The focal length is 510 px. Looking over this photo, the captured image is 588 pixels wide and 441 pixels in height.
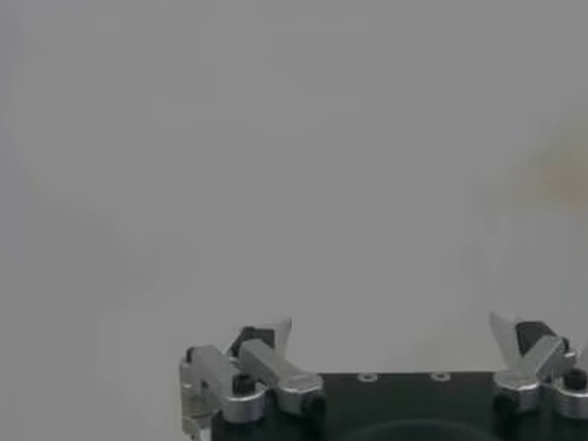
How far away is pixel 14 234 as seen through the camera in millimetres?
523

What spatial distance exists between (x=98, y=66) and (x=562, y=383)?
484 millimetres

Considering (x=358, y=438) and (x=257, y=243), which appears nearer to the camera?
(x=358, y=438)

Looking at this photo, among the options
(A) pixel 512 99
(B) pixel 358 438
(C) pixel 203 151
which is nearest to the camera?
(B) pixel 358 438

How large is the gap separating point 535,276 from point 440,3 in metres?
0.268

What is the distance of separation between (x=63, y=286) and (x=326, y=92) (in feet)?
1.013

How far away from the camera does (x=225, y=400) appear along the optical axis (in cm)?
15.0

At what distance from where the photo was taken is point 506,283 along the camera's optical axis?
1.473 feet

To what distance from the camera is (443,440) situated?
13.0cm

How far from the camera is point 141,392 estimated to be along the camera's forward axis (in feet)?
1.674

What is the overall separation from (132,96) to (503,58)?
13.67 inches

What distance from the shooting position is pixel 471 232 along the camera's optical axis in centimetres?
45.2

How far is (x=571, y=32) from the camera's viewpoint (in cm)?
42.7

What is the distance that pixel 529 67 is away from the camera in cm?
43.5

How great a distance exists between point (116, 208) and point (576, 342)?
45.0 cm

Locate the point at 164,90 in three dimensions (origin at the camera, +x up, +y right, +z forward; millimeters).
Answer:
(121, -119, 492)

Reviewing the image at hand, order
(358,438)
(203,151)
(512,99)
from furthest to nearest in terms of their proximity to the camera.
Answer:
(203,151), (512,99), (358,438)

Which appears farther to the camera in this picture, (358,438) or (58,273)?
(58,273)

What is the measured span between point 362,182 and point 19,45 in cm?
35.0

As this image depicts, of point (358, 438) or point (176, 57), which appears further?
point (176, 57)

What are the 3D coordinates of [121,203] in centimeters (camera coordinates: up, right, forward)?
(1.6, -15.9, 50.4)

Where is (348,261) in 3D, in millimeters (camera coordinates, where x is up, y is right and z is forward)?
(-38, 52, 471)

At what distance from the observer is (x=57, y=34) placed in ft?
1.669
